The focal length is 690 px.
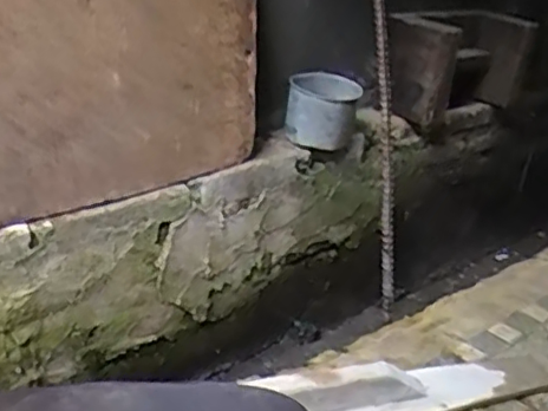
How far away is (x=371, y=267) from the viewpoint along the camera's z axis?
143.2 cm

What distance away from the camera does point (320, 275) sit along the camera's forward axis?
1348 mm

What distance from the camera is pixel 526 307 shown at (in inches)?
45.66

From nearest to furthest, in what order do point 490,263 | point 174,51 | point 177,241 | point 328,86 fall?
point 174,51, point 177,241, point 328,86, point 490,263

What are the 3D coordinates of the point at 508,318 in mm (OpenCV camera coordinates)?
(385, 185, 1132)

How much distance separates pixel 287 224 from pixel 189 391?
88.0cm

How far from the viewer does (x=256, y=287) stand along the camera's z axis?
1.20m

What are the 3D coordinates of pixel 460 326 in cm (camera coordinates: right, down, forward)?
(29.3, 19.1, 108.7)

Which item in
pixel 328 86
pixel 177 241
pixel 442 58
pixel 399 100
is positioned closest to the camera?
pixel 177 241

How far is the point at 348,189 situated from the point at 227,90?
14.84 inches

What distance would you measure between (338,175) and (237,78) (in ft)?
1.04

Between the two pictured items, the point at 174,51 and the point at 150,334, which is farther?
the point at 150,334

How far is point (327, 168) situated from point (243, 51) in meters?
0.29

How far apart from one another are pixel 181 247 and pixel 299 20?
46.4cm

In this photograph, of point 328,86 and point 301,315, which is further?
point 301,315

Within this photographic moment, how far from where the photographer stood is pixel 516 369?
95.0 centimetres

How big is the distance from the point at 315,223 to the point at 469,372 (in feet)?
1.35

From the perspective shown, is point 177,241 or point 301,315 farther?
point 301,315

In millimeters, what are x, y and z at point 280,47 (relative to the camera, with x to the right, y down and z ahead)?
(11, -276, 1209)

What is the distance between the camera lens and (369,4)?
118.9 cm

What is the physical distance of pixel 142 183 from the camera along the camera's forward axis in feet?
3.12

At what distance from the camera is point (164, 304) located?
3.473ft

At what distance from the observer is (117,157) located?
3.027 feet
